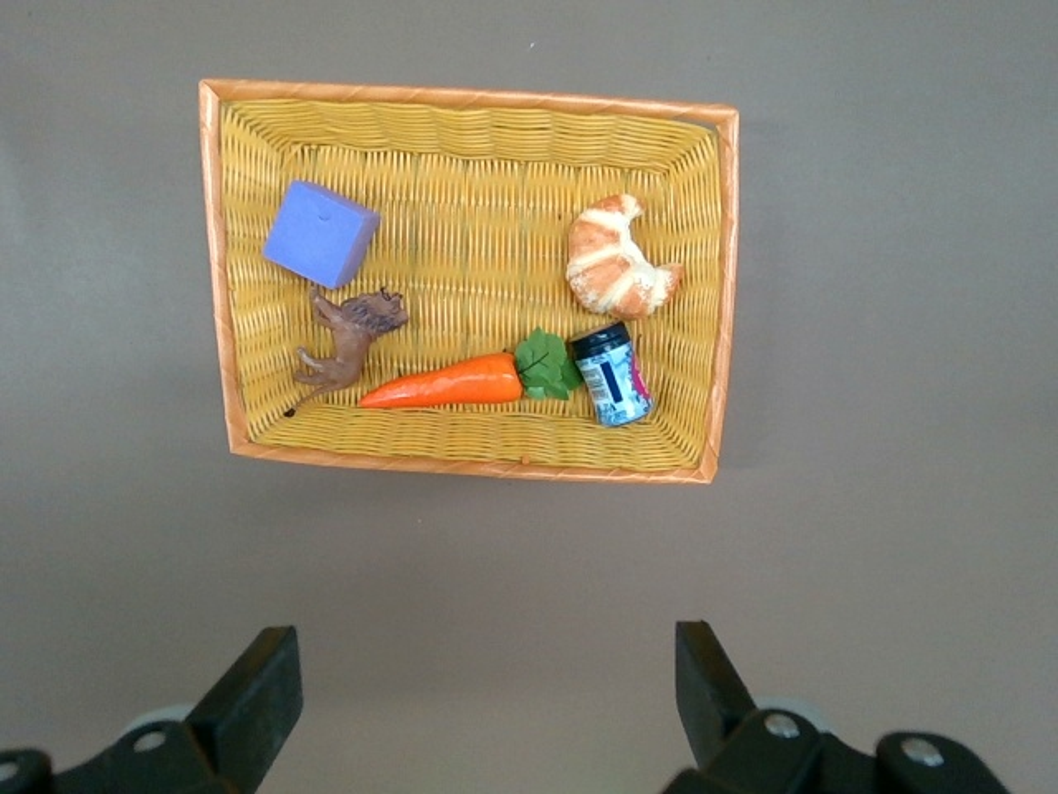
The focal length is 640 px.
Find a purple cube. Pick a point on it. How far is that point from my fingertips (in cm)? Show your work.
Where the fingertips would meet: pixel (490, 632), depth ≈ 16.4 cm
Purple cube: pixel (321, 232), depth ≈ 47.8 cm
Ahead = object depth − fingertip depth = 47.8 − 16.4 = 31.4 cm
Right of the fingertips ≈ -14.8 cm
Down from the fingertips ≈ -18.5 cm
Total distance = √(ahead² + right² + down²) = √(31.4² + (-14.8)² + (-18.5)²) = 39.3 cm
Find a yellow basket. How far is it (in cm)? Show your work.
Location: (480, 177)
Edge pixels: (212, 271), (732, 294)
Apparent span = √((732 − 212)² + (294 − 271)²) = 521 px
Actual span ≈ 39.6 cm
Distance from the camera = focal length × actual span / apparent span = 640 × 39.6 / 521 = 48.6 cm
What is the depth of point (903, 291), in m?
0.54
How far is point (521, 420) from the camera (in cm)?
55.5
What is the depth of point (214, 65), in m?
0.52
